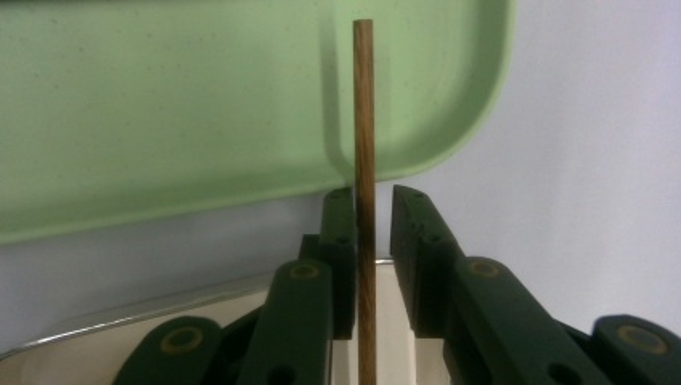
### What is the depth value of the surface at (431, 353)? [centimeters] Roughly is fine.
14

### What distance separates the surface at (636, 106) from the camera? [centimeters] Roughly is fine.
14

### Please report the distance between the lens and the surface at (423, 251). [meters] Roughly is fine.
0.07

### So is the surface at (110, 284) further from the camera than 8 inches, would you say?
No

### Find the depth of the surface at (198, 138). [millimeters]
92

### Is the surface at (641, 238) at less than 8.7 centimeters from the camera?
No

